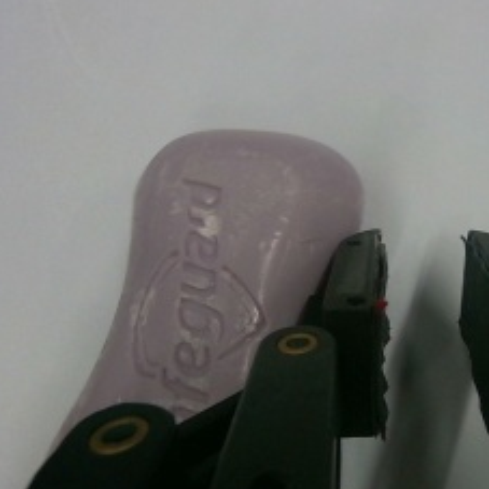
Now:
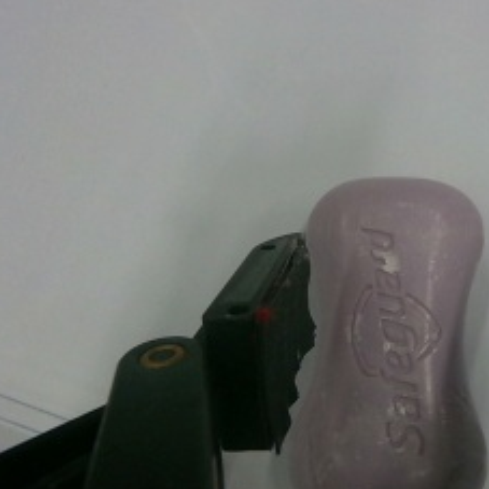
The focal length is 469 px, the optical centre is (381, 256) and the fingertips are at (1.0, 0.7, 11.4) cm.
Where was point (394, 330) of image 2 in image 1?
[195, 314]
